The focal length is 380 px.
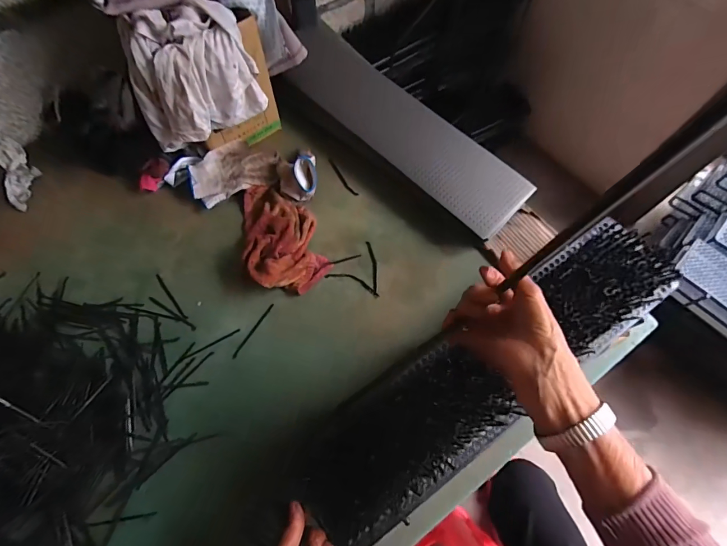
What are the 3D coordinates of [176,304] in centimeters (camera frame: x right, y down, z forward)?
(-32.7, 5.6, 64.7)

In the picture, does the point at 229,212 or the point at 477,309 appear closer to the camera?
the point at 477,309

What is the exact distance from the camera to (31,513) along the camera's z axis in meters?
0.514

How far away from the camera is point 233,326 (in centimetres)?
63.2

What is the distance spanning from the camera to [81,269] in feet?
2.168

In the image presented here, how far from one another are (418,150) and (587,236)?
1.167ft

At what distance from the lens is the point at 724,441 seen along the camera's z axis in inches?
45.00

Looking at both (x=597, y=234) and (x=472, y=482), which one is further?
(x=597, y=234)

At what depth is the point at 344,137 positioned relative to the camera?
772 mm

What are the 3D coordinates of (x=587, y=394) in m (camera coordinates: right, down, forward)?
(0.183, 0.100, 0.316)

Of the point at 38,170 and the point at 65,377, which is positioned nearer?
the point at 65,377

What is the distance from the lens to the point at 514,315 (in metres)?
0.358

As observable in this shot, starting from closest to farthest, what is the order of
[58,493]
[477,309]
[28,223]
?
[477,309] < [58,493] < [28,223]

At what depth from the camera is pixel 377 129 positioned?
83.4 cm

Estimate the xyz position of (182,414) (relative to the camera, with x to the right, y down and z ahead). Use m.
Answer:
(-0.284, 0.221, 0.576)

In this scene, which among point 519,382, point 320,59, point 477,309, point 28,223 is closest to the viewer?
point 519,382

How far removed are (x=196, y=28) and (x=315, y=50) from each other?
0.446 meters

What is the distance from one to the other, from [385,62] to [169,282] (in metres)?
0.835

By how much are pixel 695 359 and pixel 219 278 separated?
4.233 feet

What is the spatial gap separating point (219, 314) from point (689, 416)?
1374 mm

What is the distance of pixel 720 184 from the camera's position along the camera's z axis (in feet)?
3.806

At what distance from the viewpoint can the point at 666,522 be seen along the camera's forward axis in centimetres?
27.9

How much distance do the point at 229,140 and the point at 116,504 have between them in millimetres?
637
